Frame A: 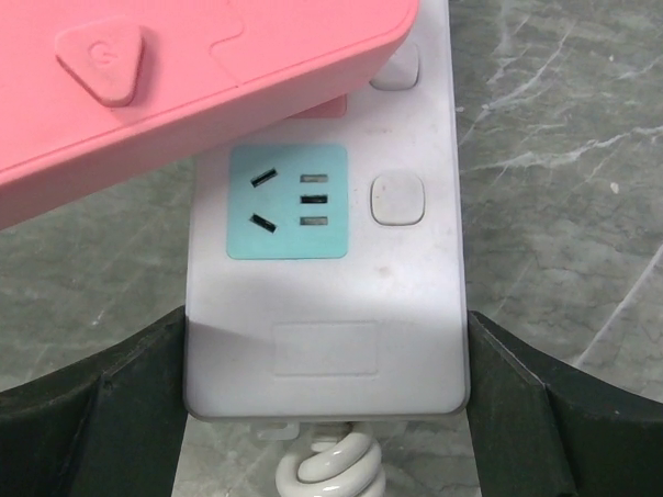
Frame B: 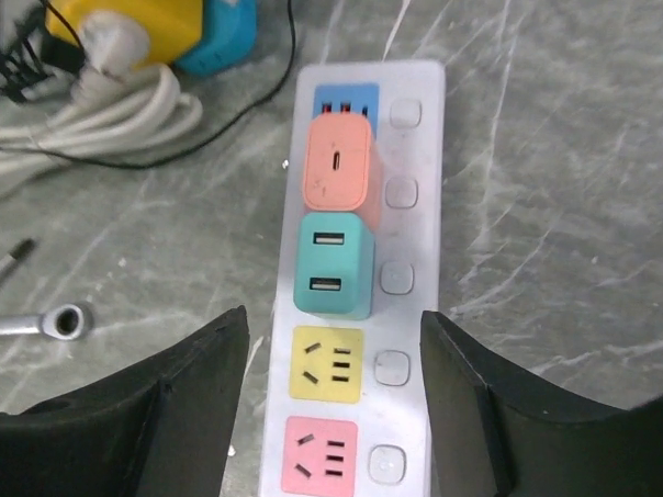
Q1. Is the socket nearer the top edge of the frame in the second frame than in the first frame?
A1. no

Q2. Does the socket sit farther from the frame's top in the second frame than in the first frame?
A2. yes

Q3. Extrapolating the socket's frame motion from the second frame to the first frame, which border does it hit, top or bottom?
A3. top

